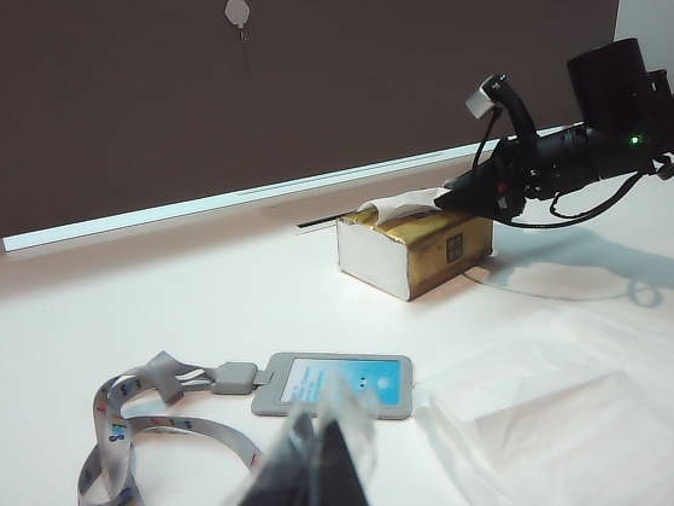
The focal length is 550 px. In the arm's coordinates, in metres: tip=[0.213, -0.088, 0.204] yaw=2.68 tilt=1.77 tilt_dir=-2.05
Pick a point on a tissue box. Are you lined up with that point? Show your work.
Tissue box: at (408, 255)
Where the gripper would land if lowered straight down: below the image
Error right in the image: about 0.034 m
Error up in the image: about 0.378 m
Image right, in the arm's axes = (cos(yaw), sin(yaw)) = (cos(2.68), sin(2.68)) = (-0.895, 0.445)
Image up, in the arm's axes = (-sin(yaw), cos(yaw)) = (-0.445, -0.895)
Move = error right * image right + error up * image up = 0.034 * (-0.895, 0.445) + 0.378 * (-0.445, -0.895) = (-0.199, -0.323) m
New position = tip + move = (0.213, -0.088) + (-0.199, -0.323) = (0.014, -0.411) m
Length of the move = sqrt((-0.199)^2 + (-0.323)^2) = 0.379 m
Lined up (within 0.02 m)? 0.379 >= 0.02, so no
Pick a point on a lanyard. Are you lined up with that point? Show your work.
Lanyard: at (169, 376)
Where the gripper would land if lowered straight down: below the image
Error right in the image: about -0.138 m
Error up in the image: about 0.244 m
Image right, in the arm's axes = (cos(yaw), sin(yaw)) = (cos(2.68), sin(2.68)) = (-0.895, 0.445)
Image up, in the arm's axes = (-sin(yaw), cos(yaw)) = (-0.445, -0.895)
Move = error right * image right + error up * image up = -0.138 * (-0.895, 0.445) + 0.244 * (-0.445, -0.895) = (0.015, -0.280) m
New position = tip + move = (0.213, -0.088) + (0.015, -0.280) = (0.228, -0.368) m
Length of the move = sqrt(0.015^2 + (-0.280)^2) = 0.280 m
Lined up (within 0.02 m)? 0.280 >= 0.02, so no
